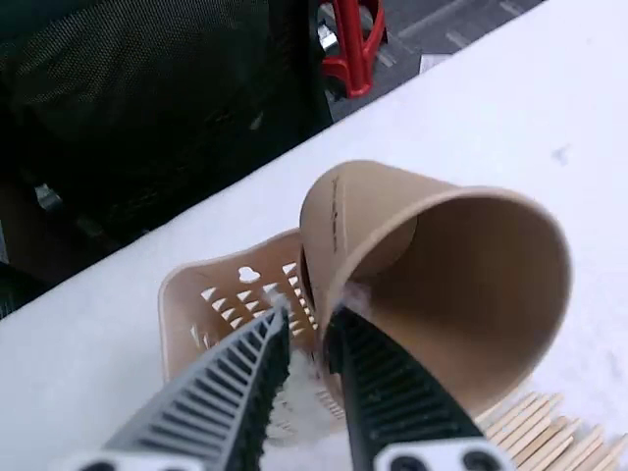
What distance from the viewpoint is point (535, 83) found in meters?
0.383

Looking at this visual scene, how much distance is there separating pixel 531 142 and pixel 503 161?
28mm

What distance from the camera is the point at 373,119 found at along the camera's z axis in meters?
0.395

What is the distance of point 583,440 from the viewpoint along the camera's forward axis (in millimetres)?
276

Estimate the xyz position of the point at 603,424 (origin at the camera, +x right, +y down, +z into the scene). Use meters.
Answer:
(0.189, 0.123, 0.280)

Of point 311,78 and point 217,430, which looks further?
point 311,78

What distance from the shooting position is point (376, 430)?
9.1 centimetres

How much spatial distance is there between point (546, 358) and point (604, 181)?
0.146m

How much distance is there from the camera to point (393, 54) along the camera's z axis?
108.8 centimetres

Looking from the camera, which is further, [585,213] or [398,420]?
[585,213]

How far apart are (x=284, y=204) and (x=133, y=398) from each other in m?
0.196

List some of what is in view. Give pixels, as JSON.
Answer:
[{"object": "tilted paper cup", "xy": [442, 285]}]

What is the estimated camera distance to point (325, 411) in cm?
31.7

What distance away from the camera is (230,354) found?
11.1cm

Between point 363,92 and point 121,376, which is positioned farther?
point 363,92

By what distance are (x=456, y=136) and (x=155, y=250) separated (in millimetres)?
275

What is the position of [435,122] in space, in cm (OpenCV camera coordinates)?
(11.2, -9.2, 38.3)

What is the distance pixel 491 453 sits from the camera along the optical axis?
7.9cm
